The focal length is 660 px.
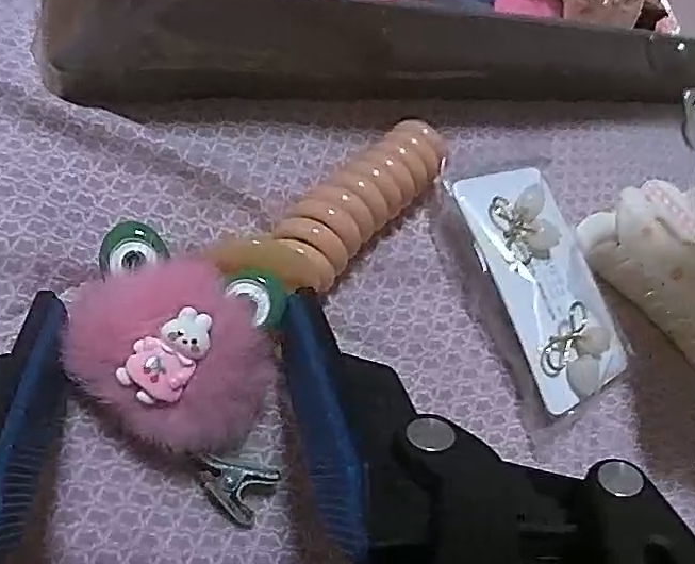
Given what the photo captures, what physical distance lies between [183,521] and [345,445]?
0.050m

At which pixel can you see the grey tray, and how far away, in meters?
(384, 54), 0.160 meters

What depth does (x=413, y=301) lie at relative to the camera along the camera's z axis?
0.161 m

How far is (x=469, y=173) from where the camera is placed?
18.4 centimetres

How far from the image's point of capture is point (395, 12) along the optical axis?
5.72 inches

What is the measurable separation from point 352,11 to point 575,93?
107 mm

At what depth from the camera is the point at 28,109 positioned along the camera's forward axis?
0.133 meters

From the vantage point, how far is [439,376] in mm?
155

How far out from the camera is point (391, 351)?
0.502 ft

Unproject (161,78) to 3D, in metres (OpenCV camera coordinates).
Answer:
(-0.043, -0.047, 0.143)

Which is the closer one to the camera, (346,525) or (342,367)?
(346,525)

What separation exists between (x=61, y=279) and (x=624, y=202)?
14.9 cm

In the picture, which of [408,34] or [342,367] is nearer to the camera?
[342,367]

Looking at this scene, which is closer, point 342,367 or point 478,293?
point 342,367

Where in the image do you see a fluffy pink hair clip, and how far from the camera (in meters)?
(160,363), 0.106 meters

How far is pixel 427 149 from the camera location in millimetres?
164

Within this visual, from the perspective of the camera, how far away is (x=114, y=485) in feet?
0.378

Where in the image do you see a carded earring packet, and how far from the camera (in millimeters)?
(543, 288), 165 millimeters

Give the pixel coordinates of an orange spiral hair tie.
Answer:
(369, 199)

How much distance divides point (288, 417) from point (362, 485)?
5.6cm

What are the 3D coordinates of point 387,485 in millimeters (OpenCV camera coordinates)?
(6, 26, 82)
